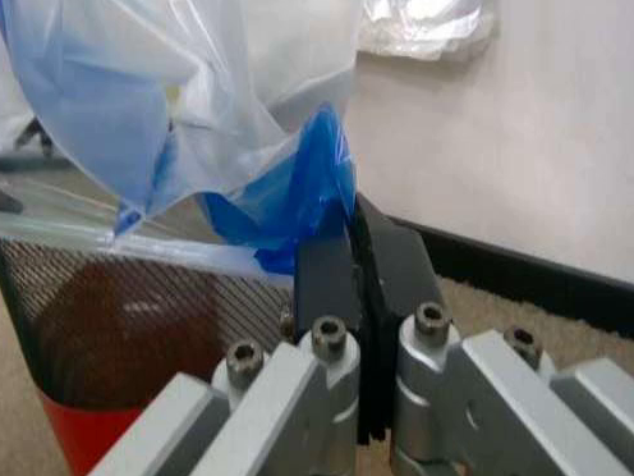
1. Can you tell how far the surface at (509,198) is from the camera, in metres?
Approx. 0.477 metres
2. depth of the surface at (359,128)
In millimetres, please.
Approx. 564 millimetres
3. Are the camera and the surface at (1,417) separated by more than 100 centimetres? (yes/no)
No
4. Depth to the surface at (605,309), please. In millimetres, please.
Approx. 448 millimetres
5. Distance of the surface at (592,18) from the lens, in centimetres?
Approx. 38.5 centimetres
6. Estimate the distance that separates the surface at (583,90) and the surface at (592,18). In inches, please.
Approx. 2.0 inches
